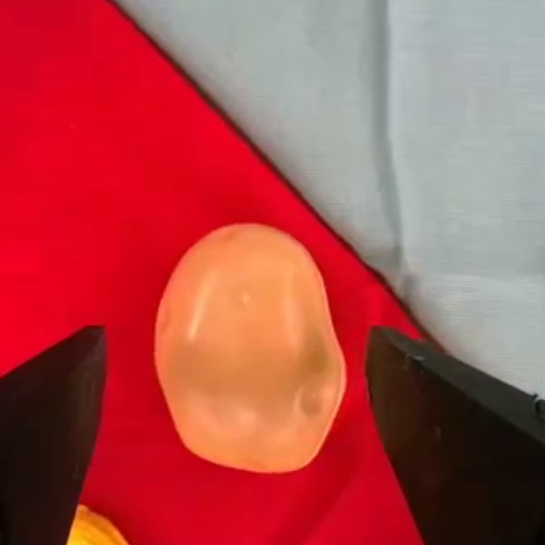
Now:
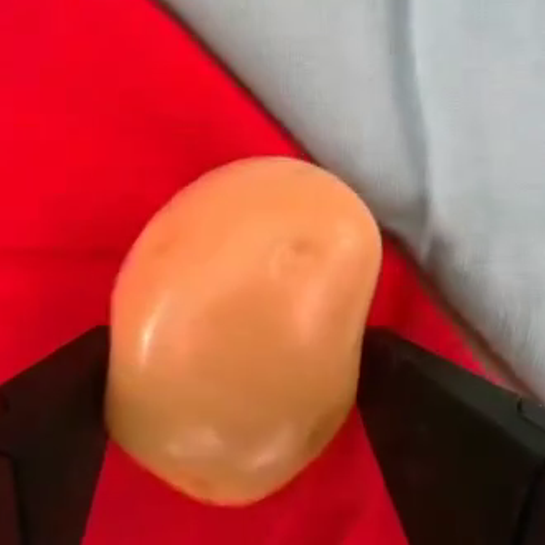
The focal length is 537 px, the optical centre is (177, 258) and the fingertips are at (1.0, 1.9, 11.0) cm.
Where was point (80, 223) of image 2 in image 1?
[139, 257]
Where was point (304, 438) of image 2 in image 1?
[312, 416]
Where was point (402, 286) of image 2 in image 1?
[387, 307]
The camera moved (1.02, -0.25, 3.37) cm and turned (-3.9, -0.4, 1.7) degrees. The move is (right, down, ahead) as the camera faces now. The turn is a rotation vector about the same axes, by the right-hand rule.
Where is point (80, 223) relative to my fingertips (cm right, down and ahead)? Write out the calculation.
In image 1: (139, 257)
Lens distortion: small
Without the rotation = (139, 257) rotated by (3.9, 0.4, -1.7) degrees = (142, 221)
Parallax in x = 142 - 80 = 62 px
Pixels from centre = 142 - 177 = -35 px
Depth = (focal length * move right - pixels from centre * move ahead) / parallax = (537 * 1.02 - (-35) * 3.37) / 62 = (547.74 - (-117.95)) / 62 = 665.69 / 62 = 10.7 cm
Right of the camera = (x - centre x) * depth / focal length = (80 - 177) * 10.7 / 537 = -1.9 cm
Down from the camera = (y - centre y) * depth / focal length = (223 - 258) * 10.7 / 537 = -0.7 cm
Offset = (right, down, depth) - fingertips = (-1.9, -0.7, 10.7) - (1.0, 1.9, 11.0) = (-2.9, -2.6, -0.3) cm
Is that point where the fingertips would close? no
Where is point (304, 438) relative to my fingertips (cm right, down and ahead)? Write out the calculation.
In image 1: (312, 416)
Lens distortion: small
Without the rotation = (312, 416) rotated by (3.9, 0.4, -1.7) degrees = (318, 373)
Parallax in y = 373 - 438 = -65 px
Pixels from centre = 373 - 258 = 115 px
Depth = (focal length * move down - pixels from centre * move ahead) / parallax = (537 * (-0.25) - 115 * 3.37) / (-65) = (-134.25 - 387.55) / (-65) = -521.8 / (-65) = 8.0 cm
Right of the camera = (x - centre x) * depth / focal length = (304 - 177) * 8.0 / 537 = 1.9 cm
Down from the camera = (y - centre y) * depth / focal length = (438 - 258) * 8.0 / 537 = 2.7 cm
Offset = (right, down, depth) - fingertips = (1.9, 2.7, 8.0) - (1.0, 1.9, 11.0) = (0.9, 0.8, -3.0) cm
Is that point where the fingertips would close? maybe
